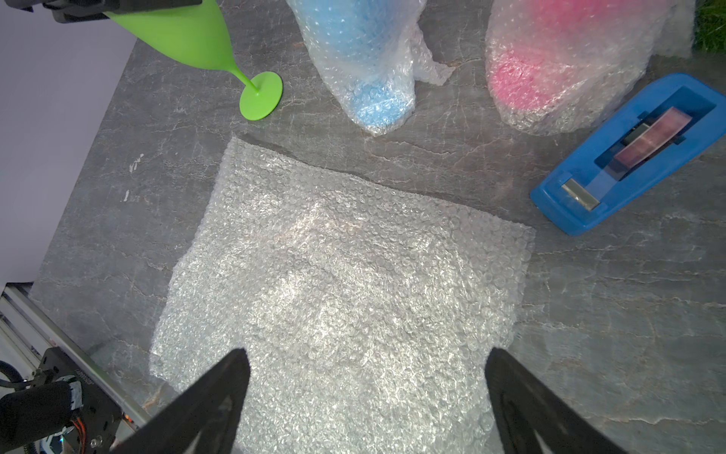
Operator: If this image were rotated 180 degrees, which side of the gripper would the blue tape dispenser be on, right or left?
Robot: left
Operator: From the point of view of a person staring straight into this camera, is the blue tape dispenser toward their right or left?
Robot: left
